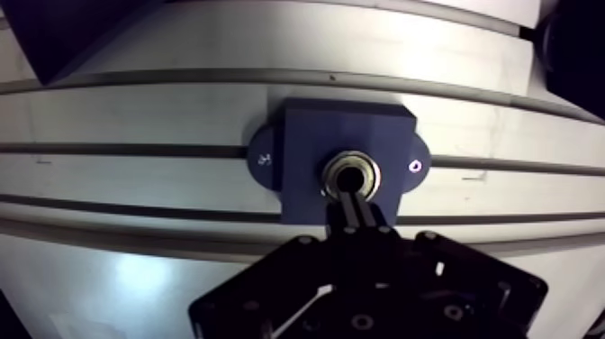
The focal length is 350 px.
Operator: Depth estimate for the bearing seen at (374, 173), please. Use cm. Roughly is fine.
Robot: roughly 19 cm
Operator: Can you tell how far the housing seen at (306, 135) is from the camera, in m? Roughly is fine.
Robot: roughly 0.19 m
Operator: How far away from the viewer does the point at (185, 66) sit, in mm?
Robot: roughly 194 mm
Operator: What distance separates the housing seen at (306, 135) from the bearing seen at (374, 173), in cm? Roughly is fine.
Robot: roughly 4 cm
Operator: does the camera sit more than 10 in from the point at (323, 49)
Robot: nope
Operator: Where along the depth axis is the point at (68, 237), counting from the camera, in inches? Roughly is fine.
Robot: roughly 10 in
